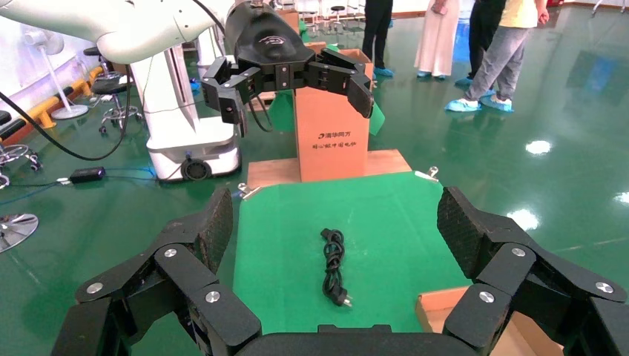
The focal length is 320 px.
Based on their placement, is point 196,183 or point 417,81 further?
point 417,81

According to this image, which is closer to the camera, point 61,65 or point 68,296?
point 68,296

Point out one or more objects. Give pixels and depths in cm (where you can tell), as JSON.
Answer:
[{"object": "looped power cord", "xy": [332, 264]}, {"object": "tall carton", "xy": [332, 133], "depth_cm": 200.8}]

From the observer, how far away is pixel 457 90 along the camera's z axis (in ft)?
11.747

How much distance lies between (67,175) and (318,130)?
1.956m

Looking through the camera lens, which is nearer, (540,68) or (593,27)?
(540,68)

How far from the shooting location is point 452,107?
3109 millimetres

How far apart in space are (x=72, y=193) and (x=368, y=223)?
2265 millimetres

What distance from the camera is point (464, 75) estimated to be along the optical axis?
12.966ft

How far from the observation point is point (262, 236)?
841mm

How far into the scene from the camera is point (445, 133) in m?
2.761

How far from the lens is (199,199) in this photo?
211.8 centimetres

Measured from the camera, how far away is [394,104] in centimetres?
333.6

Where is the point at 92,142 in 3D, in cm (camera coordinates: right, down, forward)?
(-198.7, -35.0, 284.2)

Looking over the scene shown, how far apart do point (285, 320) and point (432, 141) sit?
2350mm

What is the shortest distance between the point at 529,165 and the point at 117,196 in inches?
112.80

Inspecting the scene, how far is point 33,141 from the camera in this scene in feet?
9.625

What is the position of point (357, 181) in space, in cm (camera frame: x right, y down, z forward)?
(13.3, -0.1, 104.6)
